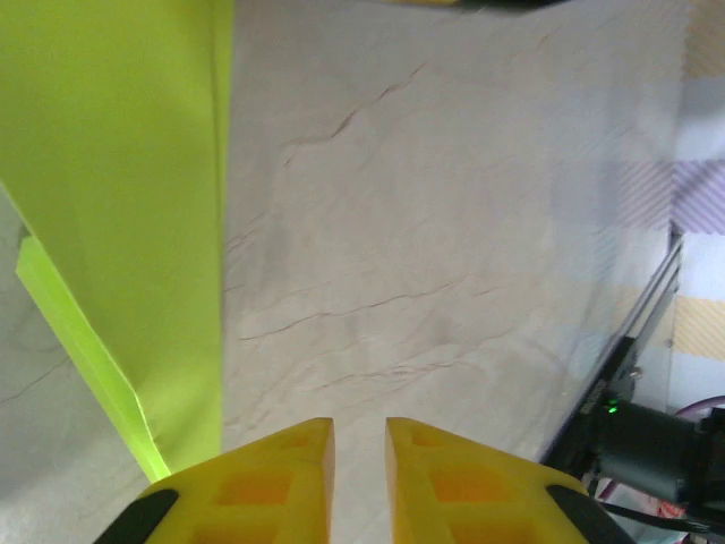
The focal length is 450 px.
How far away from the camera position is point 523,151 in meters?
0.214

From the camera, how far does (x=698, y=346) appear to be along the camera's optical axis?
1.897 ft

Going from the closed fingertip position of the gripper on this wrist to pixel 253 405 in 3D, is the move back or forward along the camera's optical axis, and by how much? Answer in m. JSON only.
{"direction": "forward", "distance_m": 0.031}

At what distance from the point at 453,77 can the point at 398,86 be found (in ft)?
0.108

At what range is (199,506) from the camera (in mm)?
61

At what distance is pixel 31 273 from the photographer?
8.3 centimetres

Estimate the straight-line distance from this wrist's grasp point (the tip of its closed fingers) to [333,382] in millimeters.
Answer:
53

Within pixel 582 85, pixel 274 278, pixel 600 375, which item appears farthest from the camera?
pixel 600 375

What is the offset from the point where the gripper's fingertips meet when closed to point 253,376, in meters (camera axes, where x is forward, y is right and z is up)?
(0.029, -0.029, 0.007)

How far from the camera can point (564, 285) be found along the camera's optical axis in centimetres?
28.0

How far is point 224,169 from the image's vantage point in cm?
10.7

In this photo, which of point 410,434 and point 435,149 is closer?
point 410,434

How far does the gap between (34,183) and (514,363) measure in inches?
9.01

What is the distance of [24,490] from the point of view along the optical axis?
87mm

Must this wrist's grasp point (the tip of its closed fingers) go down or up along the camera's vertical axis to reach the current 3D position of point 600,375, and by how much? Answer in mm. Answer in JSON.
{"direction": "down", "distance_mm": 50}

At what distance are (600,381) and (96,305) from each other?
0.382 metres

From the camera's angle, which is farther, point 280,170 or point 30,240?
point 280,170

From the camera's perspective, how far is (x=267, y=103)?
0.370 ft

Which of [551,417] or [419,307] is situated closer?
[419,307]

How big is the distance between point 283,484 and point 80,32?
0.088 meters

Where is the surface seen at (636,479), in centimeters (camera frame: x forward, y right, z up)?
(31.6, 20.1, -14.8)

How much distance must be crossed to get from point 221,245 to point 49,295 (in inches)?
1.47

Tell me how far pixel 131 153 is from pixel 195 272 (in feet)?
0.097

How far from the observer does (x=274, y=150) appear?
116mm

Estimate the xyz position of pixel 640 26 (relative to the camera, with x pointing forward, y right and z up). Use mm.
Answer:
(314, 203, 176)

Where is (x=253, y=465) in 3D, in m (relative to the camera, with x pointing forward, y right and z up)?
(0.072, -0.017, -0.031)

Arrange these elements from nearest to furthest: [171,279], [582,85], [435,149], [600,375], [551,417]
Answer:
[171,279]
[435,149]
[582,85]
[551,417]
[600,375]
